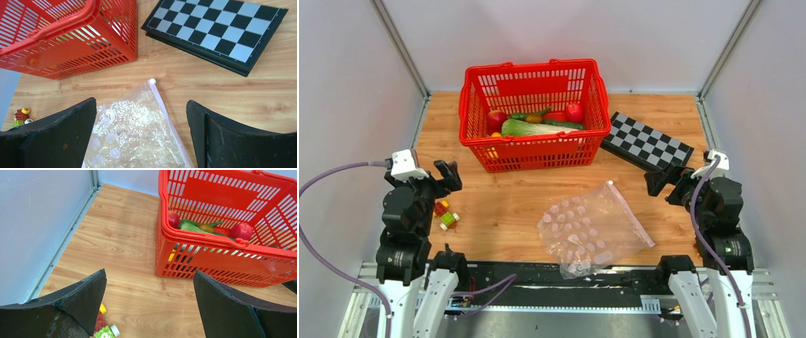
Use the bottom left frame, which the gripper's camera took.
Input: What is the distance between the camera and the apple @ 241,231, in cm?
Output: 56.6
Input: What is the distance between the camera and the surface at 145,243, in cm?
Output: 53.6
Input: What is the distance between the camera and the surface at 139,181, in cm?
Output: 66.4
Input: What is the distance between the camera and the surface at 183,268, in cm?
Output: 42.0
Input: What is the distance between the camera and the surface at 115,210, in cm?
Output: 59.6
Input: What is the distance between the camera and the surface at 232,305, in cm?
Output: 8.0
